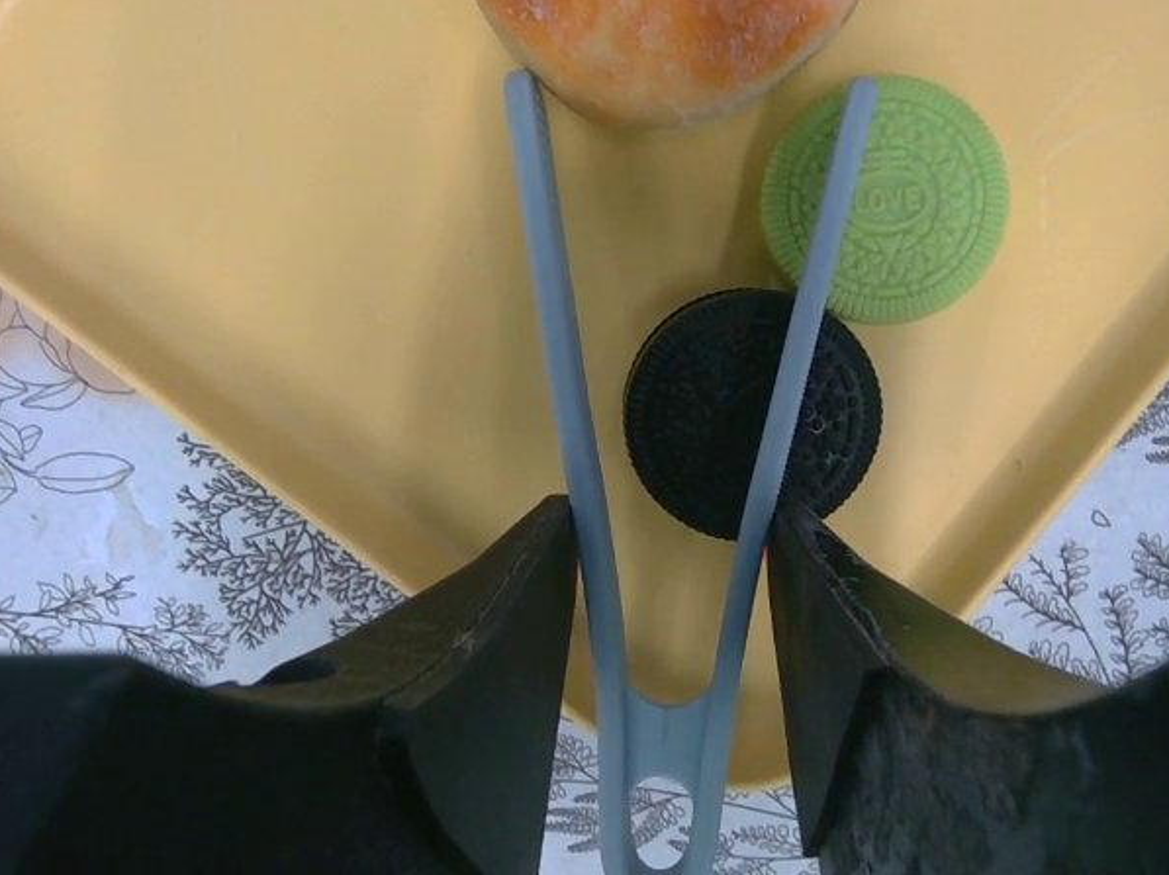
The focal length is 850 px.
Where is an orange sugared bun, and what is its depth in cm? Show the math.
Position in the image: (658, 24)
Edges: (496, 31), (835, 31)
Size in pixels = 835 − 496 = 339 px
Physical size ≈ 5.2 cm
Distance = focal length × physical size / size in pixels = 850 × 5.2 / 339 = 13.0 cm
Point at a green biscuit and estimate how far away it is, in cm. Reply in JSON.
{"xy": [929, 208], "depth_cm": 15.1}
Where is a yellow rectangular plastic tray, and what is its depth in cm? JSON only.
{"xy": [192, 122], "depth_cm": 16.0}
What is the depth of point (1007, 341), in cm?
16.0
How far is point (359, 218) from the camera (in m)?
0.16
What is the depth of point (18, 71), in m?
0.16
